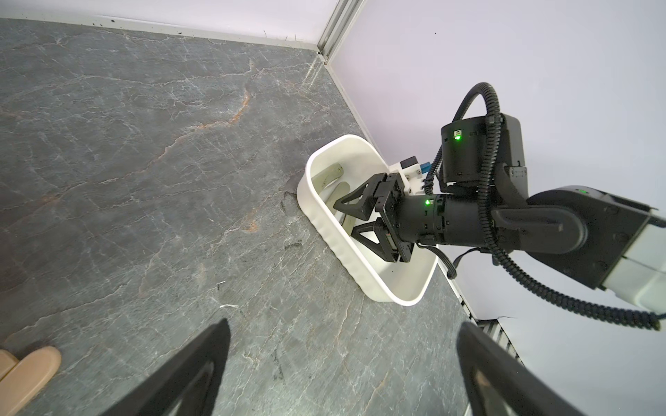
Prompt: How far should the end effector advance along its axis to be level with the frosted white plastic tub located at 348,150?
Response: Around 12.9 inches

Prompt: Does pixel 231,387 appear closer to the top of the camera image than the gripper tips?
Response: No

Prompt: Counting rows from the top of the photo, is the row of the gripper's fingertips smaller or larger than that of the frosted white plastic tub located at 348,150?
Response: Larger

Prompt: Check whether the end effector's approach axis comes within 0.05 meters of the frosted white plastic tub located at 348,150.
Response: Yes

